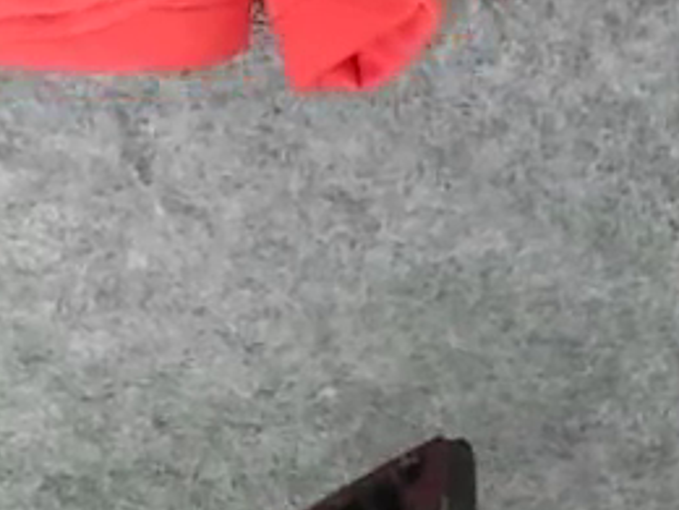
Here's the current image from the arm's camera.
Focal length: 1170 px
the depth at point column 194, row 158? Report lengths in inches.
Roughly 8.7 inches.
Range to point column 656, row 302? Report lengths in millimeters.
Roughly 219 millimeters.
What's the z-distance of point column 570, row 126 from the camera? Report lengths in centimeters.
Roughly 21.2 centimeters.
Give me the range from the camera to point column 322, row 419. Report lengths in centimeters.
Roughly 23.3 centimeters.
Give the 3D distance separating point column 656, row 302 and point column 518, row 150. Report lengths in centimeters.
Roughly 4.0 centimeters.
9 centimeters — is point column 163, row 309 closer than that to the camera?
No.
